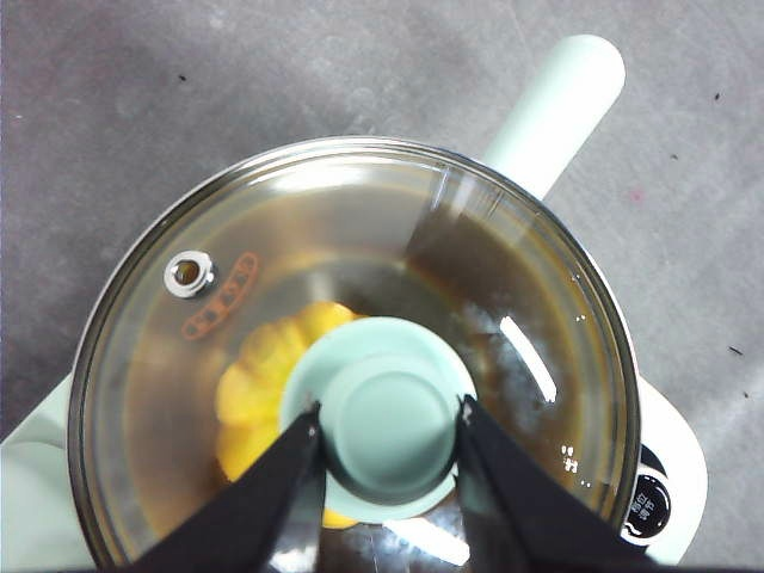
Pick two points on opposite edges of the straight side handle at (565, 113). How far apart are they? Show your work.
Physical size ≈ 2.9 cm
Opposite edges: (526, 88), (591, 131)
Apparent size = √((591 - 526)² + (131 - 88)²) = 78 px
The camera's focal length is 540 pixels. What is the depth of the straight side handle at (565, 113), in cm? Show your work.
Distance from the camera = focal length × physical size / apparent size = 540 × 2.9 / 78 = 20.1 cm
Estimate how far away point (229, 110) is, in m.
0.304
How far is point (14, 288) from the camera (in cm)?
27.8
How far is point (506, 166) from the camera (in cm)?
19.3
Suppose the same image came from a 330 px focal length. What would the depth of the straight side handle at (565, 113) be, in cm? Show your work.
Distance from the camera = focal length × physical size / apparent size = 330 × 2.9 / 78 = 12.3 cm
